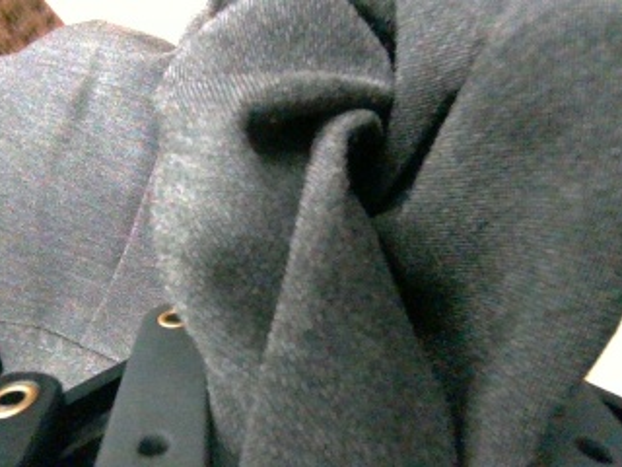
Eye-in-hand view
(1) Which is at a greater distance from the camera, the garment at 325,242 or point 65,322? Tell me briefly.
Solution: Between the garment at 325,242 and point 65,322, the one lying at greater depth is point 65,322.
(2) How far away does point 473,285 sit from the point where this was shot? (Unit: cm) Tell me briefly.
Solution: Seen from the camera, point 473,285 lies at a depth of 6.4 centimetres.
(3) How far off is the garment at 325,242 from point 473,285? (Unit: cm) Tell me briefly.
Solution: Point 473,285 and the garment at 325,242 are 2.3 centimetres apart.
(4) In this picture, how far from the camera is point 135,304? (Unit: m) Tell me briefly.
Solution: Looking through the camera, point 135,304 is about 0.102 metres away.
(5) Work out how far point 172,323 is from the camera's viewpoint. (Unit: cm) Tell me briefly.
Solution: Looking through the camera, point 172,323 is about 8.1 centimetres away.
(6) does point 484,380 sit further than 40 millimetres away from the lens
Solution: Yep
